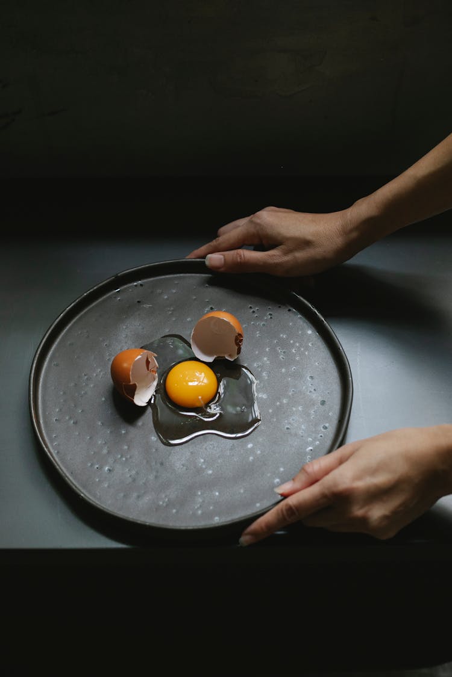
How far from the camera would you say point x=333, y=47 is (centimeters)? 85.2 centimetres.
How far does the camera sit from the gray ceramic plate at x=208, y=460 (centimeters)? 72.8 centimetres.
Based on this photo, what's the distance between the brown eggshell at x=217, y=336 and the eggshell half at x=135, y=374 (centimeters)? 7.9 centimetres.
